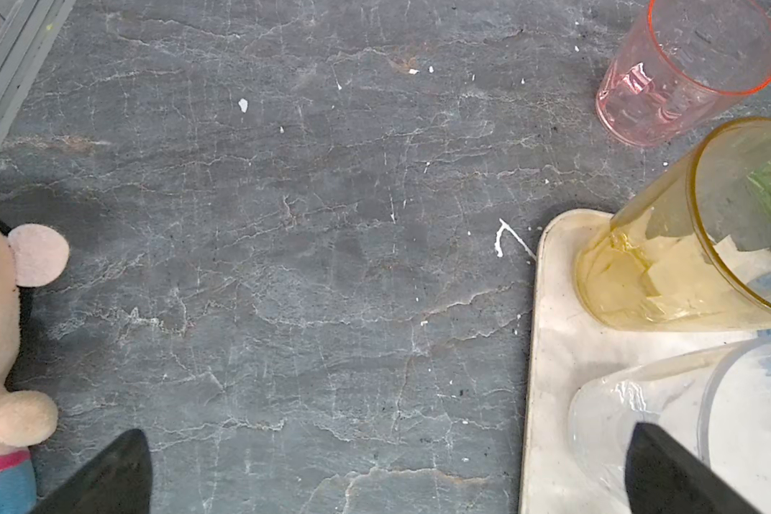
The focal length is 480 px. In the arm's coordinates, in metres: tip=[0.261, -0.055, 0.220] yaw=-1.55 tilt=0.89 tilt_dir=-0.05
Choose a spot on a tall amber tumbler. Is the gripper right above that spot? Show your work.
Tall amber tumbler: pixel (764, 220)
Where the gripper would land: (359, 434)
Gap right in the picture ≈ 0.195 m
Gap up in the picture ≈ 0.091 m
Picture right, in the arm's axes = (cos(yaw), sin(yaw)) = (cos(-1.55), sin(-1.55)) = (0.021, -1.000)
Picture up, in the arm's axes = (-sin(yaw), cos(yaw)) = (1.000, 0.021)
Move = gap right · picture right + gap up · picture up = 0.195 · (0.021, -1.000) + 0.091 · (1.000, 0.021) = (0.095, -0.193) m
Goal = tip + move = (0.261, -0.055) + (0.095, -0.193) = (0.356, -0.248) m
Distance to move = √(0.095² + (-0.193)²) = 0.215 m
Lined up (within 0.02 m)? 0.215 ≥ 0.02, so no
